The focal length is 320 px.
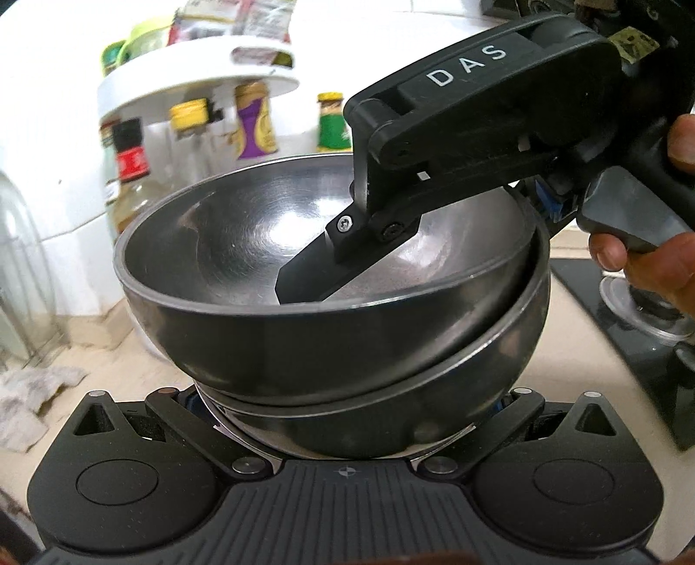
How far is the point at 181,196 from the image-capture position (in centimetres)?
13.0

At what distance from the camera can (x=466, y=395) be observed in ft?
0.225

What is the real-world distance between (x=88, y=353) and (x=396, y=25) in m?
0.729

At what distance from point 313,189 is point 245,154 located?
232 mm

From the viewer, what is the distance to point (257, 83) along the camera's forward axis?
320mm

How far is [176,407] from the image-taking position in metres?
0.080

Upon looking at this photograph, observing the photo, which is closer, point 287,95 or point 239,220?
point 239,220

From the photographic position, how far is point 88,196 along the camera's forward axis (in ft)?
1.170

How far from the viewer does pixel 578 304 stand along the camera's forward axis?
366 millimetres

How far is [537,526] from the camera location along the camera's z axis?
38 mm

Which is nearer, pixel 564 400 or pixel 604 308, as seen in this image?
pixel 564 400

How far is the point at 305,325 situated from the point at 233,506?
36 millimetres

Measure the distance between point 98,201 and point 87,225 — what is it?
0.137 ft

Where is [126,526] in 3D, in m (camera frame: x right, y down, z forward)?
(-0.038, 0.040, 0.035)

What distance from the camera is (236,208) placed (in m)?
0.157

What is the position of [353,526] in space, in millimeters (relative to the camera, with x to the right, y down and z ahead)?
(1, 38, 44)

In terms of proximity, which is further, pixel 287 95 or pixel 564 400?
pixel 287 95

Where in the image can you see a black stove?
[643,330]
